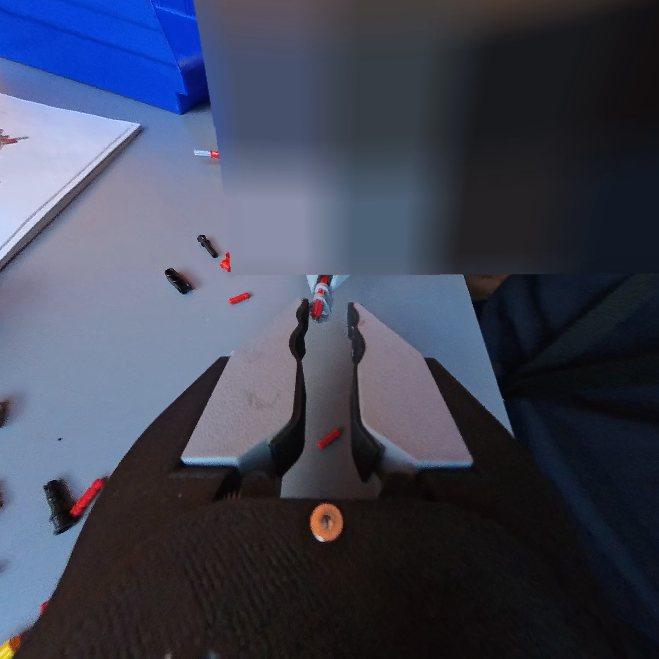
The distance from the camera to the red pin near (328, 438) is 7 inches.
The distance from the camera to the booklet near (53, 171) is 10 inches.
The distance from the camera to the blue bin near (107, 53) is 12 inches.
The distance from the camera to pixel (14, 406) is 6 inches.
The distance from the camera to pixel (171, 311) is 8 inches.
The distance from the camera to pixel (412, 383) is 3 inches.
